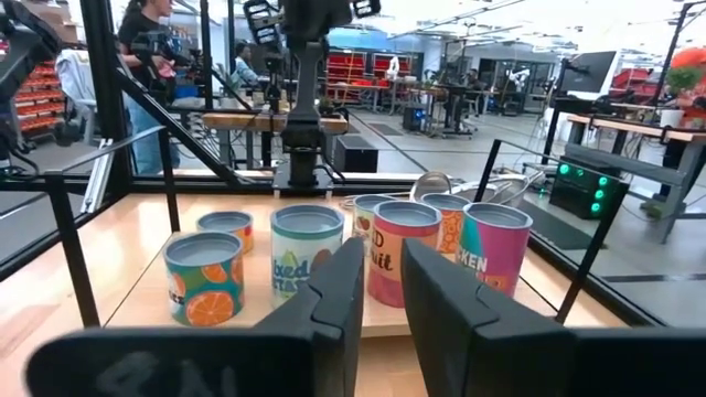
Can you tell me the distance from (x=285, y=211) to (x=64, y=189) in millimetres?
160

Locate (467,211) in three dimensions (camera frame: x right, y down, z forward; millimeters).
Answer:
(115, 11, 361)

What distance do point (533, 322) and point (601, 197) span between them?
3.575 meters

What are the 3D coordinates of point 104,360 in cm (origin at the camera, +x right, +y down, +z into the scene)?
(-2.4, 1.5, 3.4)

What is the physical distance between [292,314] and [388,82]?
461.7 centimetres

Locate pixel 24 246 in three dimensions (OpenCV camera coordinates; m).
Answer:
(-0.452, 0.064, 0.489)

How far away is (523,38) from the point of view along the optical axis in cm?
408.1

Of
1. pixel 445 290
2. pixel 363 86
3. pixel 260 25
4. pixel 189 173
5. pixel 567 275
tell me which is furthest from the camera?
pixel 363 86

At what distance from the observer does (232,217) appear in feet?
1.419

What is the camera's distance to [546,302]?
36.1 centimetres

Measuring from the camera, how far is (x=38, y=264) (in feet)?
1.494

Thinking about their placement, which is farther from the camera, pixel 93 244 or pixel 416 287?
pixel 93 244

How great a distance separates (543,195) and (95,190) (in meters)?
3.825

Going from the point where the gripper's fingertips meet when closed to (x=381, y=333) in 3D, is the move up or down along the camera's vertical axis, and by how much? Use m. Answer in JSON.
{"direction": "down", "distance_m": 0.100}

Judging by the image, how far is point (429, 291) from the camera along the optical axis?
82mm

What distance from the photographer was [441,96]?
440.8 cm

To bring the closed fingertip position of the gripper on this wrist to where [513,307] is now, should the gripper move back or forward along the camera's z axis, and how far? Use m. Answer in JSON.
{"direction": "back", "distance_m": 0.044}

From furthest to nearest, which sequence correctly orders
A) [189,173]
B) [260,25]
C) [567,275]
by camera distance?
[189,173] → [567,275] → [260,25]

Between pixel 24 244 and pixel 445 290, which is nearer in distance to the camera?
pixel 445 290

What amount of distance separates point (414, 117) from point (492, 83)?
102.7cm

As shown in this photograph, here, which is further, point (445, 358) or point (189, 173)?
point (189, 173)

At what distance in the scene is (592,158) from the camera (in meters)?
3.021

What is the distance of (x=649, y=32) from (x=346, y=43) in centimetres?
315.9

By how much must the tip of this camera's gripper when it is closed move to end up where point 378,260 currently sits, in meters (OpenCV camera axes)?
(0.014, 0.038, 0.227)

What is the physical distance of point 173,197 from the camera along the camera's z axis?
1.458ft

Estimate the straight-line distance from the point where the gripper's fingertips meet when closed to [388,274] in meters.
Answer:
0.229

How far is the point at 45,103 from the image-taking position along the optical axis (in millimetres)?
3296
